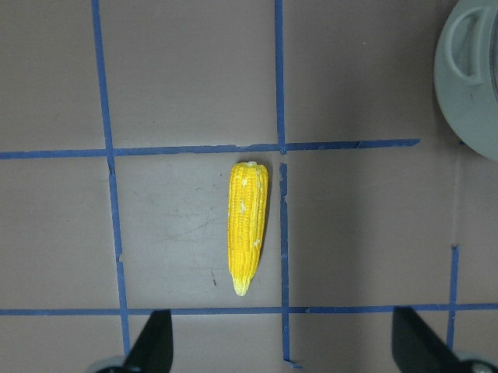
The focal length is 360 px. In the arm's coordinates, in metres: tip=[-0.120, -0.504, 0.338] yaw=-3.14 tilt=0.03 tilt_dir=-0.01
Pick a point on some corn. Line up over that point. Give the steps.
Corn: at (247, 186)
Where the gripper would land: (269, 201)
Error right in the image ≈ -0.026 m
Error up in the image ≈ 0.027 m
Image right, in the arm's axes = (cos(yaw), sin(yaw)) = (cos(-3.14), sin(-3.14)) = (-1.000, -0.002)
Image up, in the arm's axes = (-sin(yaw), cos(yaw)) = (0.002, -1.000)
Move = error right × image right + error up × image up = -0.026 × (-1.000, -0.002) + 0.027 × (0.002, -1.000) = (0.026, -0.027) m
Target = tip + move = (-0.120, -0.504) + (0.026, -0.027) = (-0.094, -0.531) m
Distance to move = √(0.026² + (-0.027)²) = 0.037 m
Lined up to begin with (within 0.02 m)? 0.037 ≥ 0.02, so no
